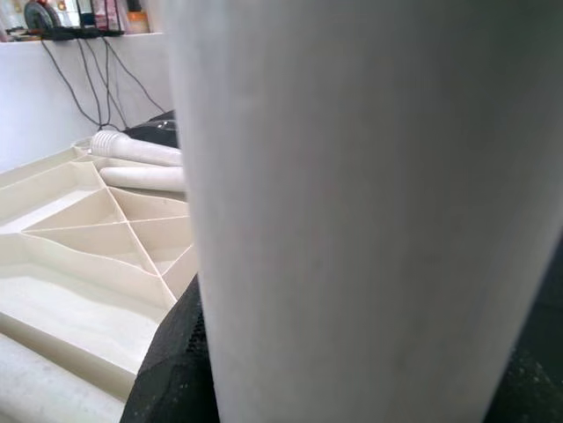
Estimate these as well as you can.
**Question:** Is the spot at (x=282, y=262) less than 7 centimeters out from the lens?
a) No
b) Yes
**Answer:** b) Yes

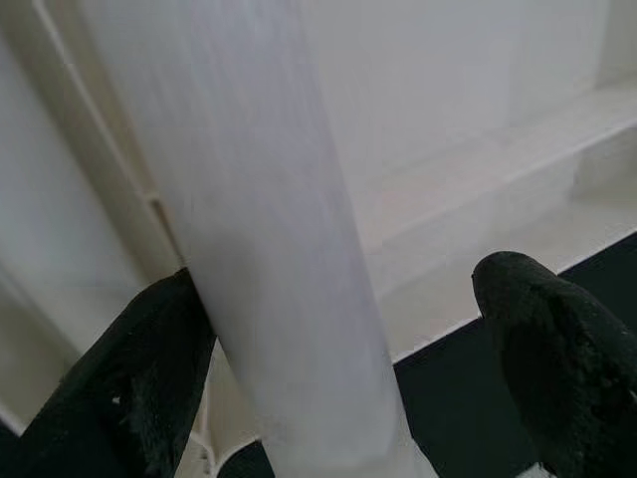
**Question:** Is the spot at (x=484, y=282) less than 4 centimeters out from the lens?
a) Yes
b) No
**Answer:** b) No

